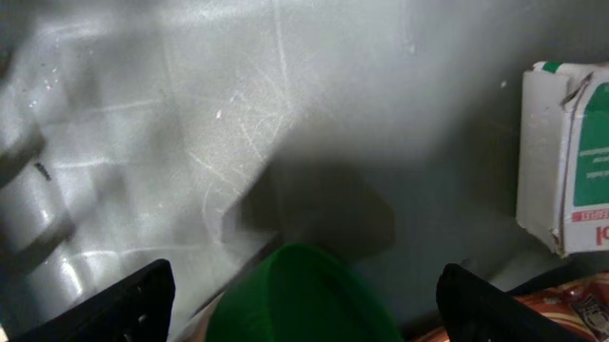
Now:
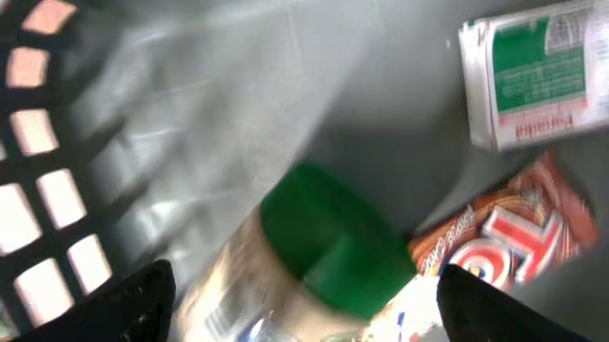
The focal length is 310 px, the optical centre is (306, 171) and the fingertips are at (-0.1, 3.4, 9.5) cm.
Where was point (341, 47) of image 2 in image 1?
[347, 72]
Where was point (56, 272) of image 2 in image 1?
out of view
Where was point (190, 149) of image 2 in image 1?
[131, 188]
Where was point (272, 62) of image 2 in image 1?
[248, 80]
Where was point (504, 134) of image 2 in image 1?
[578, 236]
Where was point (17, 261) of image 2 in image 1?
out of view
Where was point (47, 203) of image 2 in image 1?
out of view
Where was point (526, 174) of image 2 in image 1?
[588, 285]
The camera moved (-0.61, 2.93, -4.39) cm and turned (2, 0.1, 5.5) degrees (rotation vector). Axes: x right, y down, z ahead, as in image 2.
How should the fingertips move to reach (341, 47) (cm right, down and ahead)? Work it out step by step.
Same point in image 1: (347, 72)
Lens distortion: small
Without the rotation = (347, 72) rotated by (-2, -0.1, -5.5) degrees = (337, 80)
Parallax in y = 80 - 47 = 33 px
Pixels from centre = 80 - 171 = -91 px
Depth = (focal length · move down - pixels from centre · move ahead) / parallax = (310 · 2.93 - (-91) · (-4.39)) / 33 = (908.3 - 399.49) / 33 = 508.81 / 33 = 15.4 cm
Right of the camera = (x - centre x) · depth / focal length = (341 - 306) · 15.4 / 310 = 1.7 cm
Down from the camera = (y - centre y) · depth / focal length = (47 - 171) · 15.4 / 310 = -6.2 cm
Offset = (right, down, depth) - fingertips = (1.7, -6.2, 15.4) - (-0.1, 3.4, 9.5) = (1.8, -9.6, 5.9) cm
Between the fingers? no
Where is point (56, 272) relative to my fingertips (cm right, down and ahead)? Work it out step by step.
Same point in image 1: out of view, so can't triangulate
Estimated depth ≈ 14.0 cm
Right of the camera = (x - centre x) · depth / focal length = (56 - 306) · 14.0 / 310 = -11.3 cm
Down from the camera = (y - centre y) · depth / focal length = (272 - 171) · 14.0 / 310 = 4.6 cm
Offset = (right, down, depth) - fingertips = (-11.3, 4.6, 14.0) - (-0.1, 3.4, 9.5) = (-11.2, 1.2, 4.5) cm
Between the fingers? no
